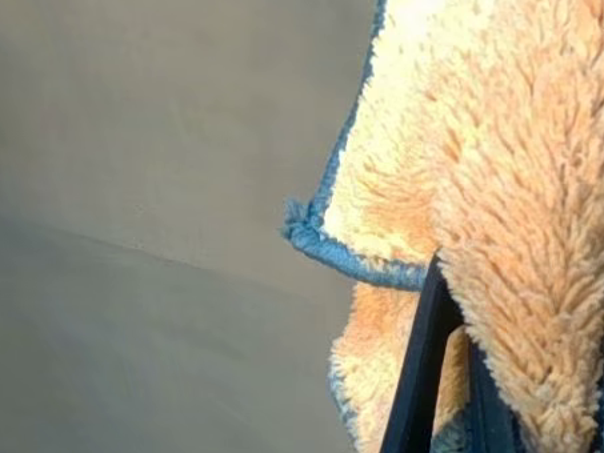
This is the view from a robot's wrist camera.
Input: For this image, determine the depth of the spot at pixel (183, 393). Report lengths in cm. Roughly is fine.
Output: 35 centimeters.
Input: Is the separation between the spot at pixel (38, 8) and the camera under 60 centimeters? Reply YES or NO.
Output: YES.
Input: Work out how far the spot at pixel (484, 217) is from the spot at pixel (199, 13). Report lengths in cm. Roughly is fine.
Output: 18 centimeters.
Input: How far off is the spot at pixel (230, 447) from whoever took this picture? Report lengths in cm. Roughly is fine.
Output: 35 centimeters.
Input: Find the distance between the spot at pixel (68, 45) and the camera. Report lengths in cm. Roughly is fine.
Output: 29 centimeters.
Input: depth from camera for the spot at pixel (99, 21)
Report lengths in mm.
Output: 276 millimeters.
